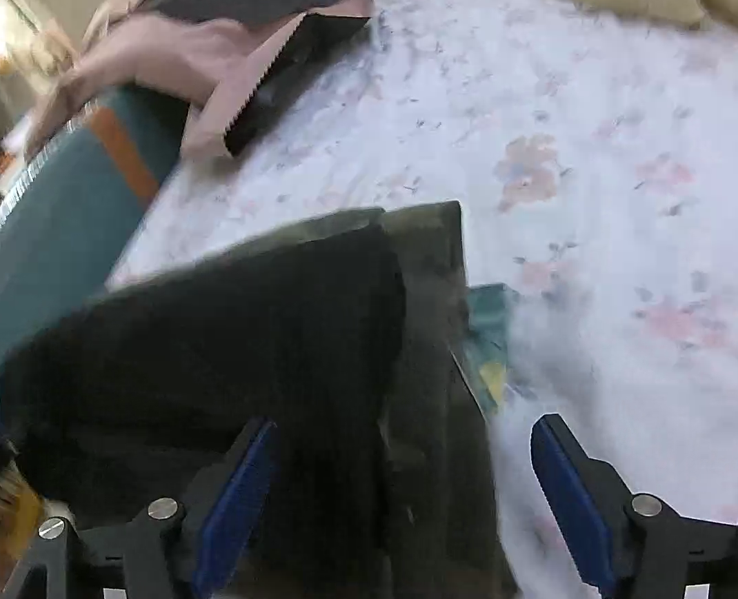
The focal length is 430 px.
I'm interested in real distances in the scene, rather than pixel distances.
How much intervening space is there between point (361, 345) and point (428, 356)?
0.03 meters

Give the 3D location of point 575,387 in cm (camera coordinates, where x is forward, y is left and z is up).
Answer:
(18.6, -10.0, -4.2)

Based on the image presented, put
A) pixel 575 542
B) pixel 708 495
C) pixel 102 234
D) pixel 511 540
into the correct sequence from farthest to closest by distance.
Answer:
pixel 102 234 > pixel 511 540 > pixel 708 495 > pixel 575 542

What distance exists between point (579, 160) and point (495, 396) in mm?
179

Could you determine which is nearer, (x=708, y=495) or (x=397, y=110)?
(x=708, y=495)

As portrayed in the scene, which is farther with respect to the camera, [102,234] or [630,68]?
[102,234]

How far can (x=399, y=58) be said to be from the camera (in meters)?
0.52

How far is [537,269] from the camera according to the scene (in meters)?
0.23

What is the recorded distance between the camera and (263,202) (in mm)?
439

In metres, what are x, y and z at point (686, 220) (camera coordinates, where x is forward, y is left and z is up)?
(0.196, -0.186, 0.049)

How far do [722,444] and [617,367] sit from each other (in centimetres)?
6.7

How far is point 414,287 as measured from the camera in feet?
0.59

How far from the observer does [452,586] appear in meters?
0.14

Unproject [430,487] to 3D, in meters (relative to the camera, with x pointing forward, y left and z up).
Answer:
(0.152, -0.023, -0.073)

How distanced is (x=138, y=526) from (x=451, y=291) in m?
0.15

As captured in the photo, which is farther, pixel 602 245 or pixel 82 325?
pixel 602 245

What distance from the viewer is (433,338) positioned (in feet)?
0.56

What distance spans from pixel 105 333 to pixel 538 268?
0.24 metres

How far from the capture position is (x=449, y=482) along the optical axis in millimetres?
153

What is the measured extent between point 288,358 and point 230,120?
0.43 meters

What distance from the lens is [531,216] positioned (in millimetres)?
254

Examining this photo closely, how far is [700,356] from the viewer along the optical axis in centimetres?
15.9

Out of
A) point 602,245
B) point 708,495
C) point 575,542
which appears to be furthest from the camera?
point 602,245
